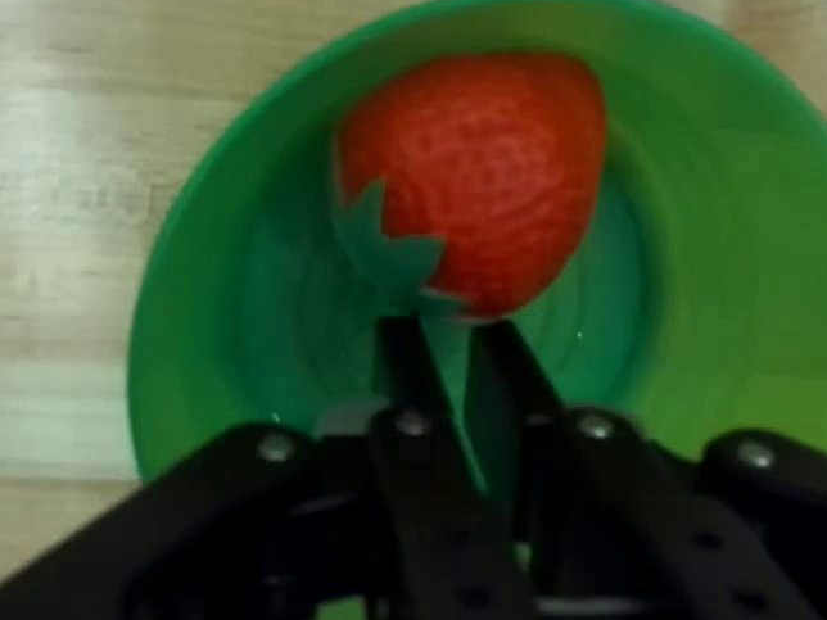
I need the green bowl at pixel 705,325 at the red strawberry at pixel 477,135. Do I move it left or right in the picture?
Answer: Left
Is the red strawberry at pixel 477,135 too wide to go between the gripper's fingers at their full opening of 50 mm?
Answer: No
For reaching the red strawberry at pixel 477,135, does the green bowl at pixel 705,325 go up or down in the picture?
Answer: Up
